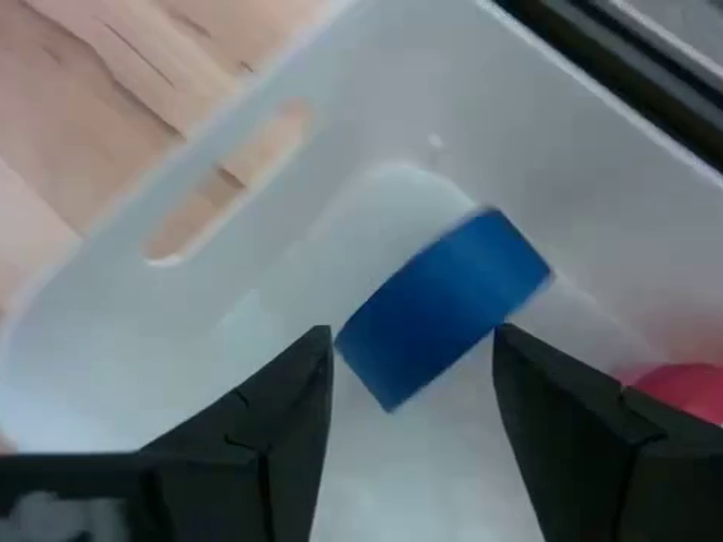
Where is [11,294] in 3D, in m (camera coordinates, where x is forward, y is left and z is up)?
(0.187, 0.131, -0.009)

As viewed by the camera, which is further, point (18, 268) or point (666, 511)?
point (18, 268)

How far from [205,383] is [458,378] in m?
0.088

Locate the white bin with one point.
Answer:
(124, 324)

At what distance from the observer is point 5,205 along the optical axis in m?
0.195

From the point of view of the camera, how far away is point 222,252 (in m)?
0.152

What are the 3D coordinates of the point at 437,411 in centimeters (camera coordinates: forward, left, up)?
(16.8, -2.6, -4.8)

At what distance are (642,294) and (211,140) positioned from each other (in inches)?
5.26

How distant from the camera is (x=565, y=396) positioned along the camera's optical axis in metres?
0.074

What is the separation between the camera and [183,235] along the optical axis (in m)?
0.191

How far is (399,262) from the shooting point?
0.182 m

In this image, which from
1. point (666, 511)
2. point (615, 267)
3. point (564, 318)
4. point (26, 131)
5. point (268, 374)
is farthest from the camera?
point (26, 131)

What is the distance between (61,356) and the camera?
4.48 inches

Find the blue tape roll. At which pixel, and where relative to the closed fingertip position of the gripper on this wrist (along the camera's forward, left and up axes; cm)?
(443, 310), offset (0.2, -0.4, 0.9)

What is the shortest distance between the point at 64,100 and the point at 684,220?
23.0cm

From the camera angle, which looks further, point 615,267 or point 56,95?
point 56,95

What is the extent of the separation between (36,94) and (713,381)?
0.264 m

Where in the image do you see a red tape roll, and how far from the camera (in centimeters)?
(719, 399), 12.2 centimeters

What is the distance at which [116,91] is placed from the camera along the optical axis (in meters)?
0.207

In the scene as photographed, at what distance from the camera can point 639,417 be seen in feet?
0.211
